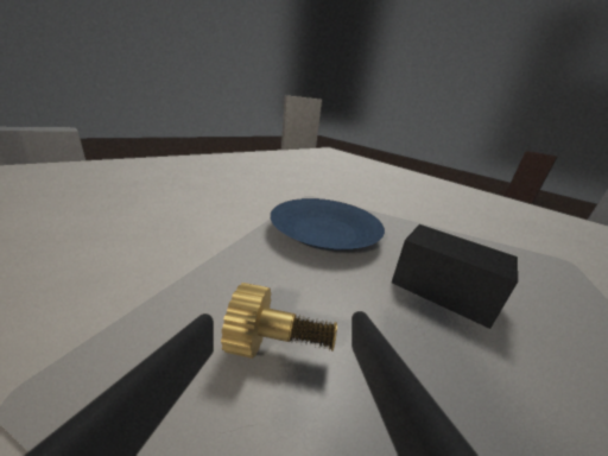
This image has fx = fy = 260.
- How far away does the block near (456, 273) sit from the point where this was shot (inches)?
- 9.4 inches
- Report the depth value at the bolt near (267, 323). (in inches)
- 6.9 inches
- How far away from the viewer does the spot at (108, 371) sit (inches)?
- 6.6 inches
- I'd like to know the distance between the plate near (327, 223) and the bolt near (267, 323). (in inches)
- 9.1 inches
- Please tell me the depth of the plate near (327, 223) as seen from the camera. (in inches)
- 15.3 inches
